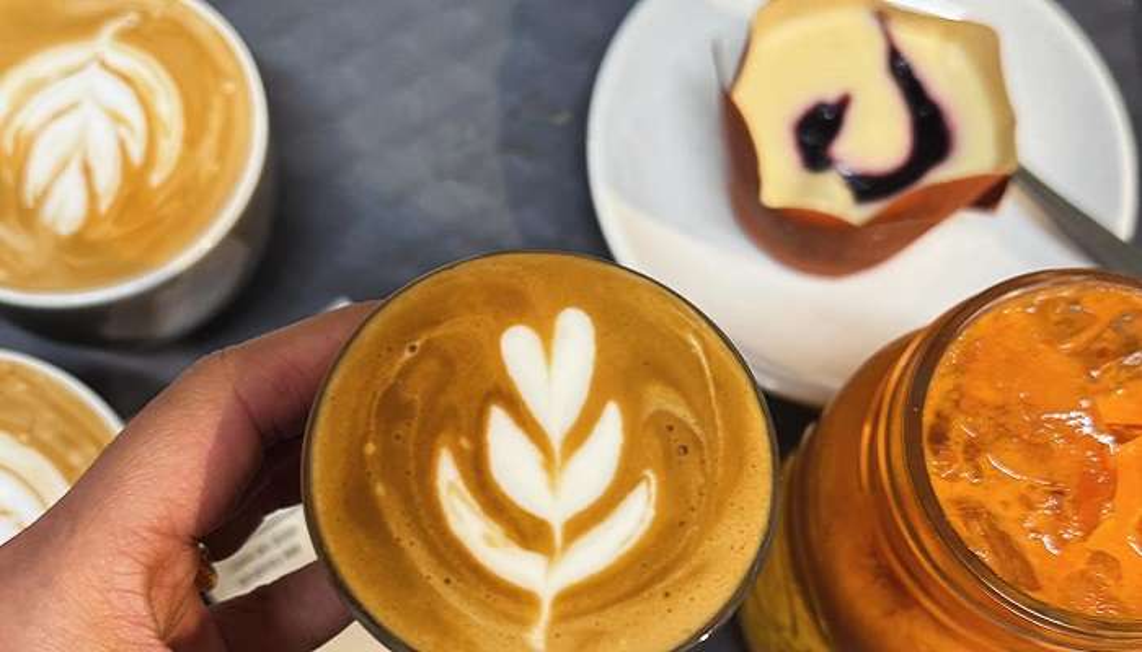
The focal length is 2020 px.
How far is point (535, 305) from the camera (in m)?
0.360
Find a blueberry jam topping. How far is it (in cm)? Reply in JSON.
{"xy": [922, 134], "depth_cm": 45.4}
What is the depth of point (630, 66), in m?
0.477
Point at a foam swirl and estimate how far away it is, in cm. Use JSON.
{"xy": [548, 475], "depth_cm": 35.2}
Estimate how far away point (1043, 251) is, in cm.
47.0
